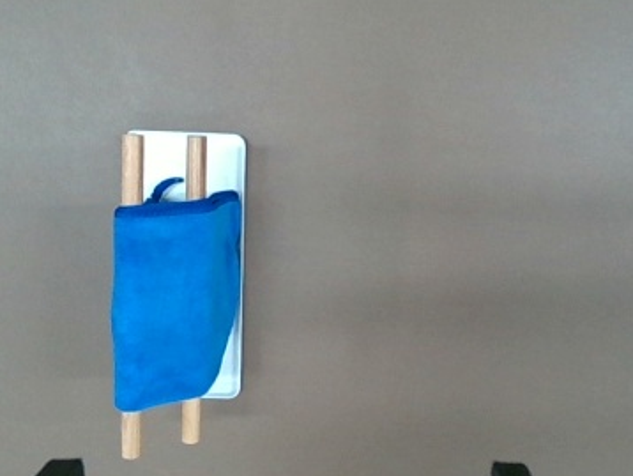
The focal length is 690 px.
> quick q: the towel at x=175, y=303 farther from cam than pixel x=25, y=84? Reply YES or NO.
NO
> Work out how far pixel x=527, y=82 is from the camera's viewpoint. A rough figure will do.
614 mm
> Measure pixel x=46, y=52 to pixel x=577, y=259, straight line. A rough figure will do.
512 mm
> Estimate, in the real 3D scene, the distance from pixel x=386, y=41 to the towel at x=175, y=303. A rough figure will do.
294 mm
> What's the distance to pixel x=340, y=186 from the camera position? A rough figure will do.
620 mm
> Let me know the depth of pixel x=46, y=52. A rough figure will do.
595 mm
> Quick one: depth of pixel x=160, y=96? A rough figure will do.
604 mm
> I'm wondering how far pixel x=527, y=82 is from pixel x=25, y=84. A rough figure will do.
443 mm
